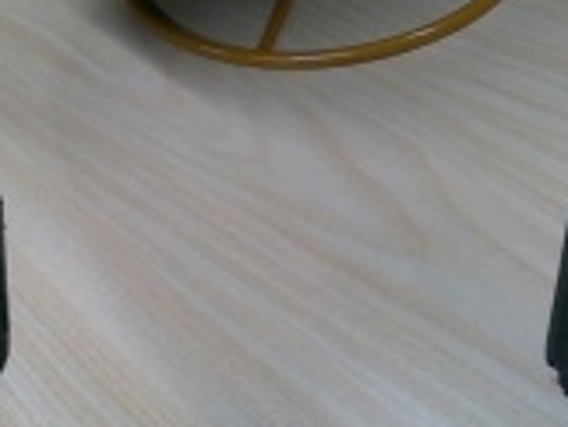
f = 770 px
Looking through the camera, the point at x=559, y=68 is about 9.4 in away.
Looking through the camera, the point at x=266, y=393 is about 7.2 in away.
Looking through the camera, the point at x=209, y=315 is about 7.8 in away.
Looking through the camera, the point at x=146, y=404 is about 7.3 in away.
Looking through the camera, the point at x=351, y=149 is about 9.0 in away.
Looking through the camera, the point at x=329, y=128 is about 9.2 in away.
